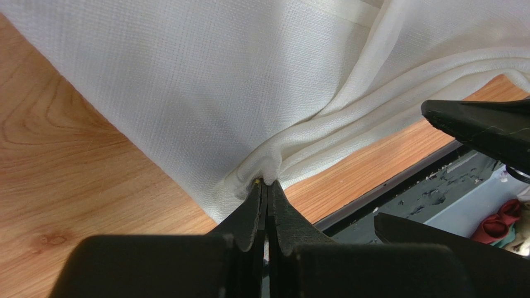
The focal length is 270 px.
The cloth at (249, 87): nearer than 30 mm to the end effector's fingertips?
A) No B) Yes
A

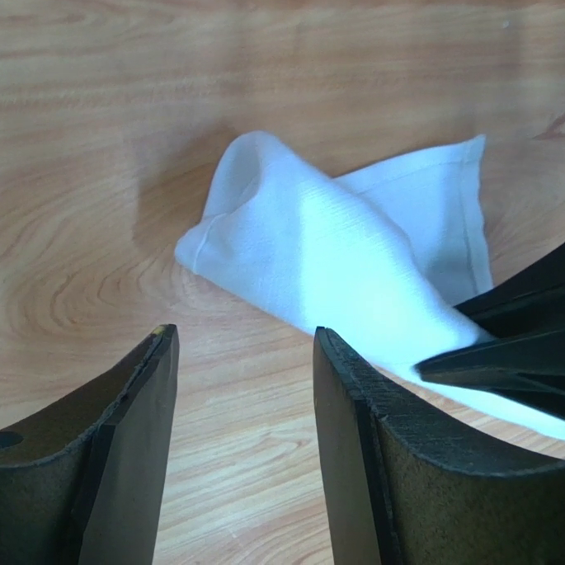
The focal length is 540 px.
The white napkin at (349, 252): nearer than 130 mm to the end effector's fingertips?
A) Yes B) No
A

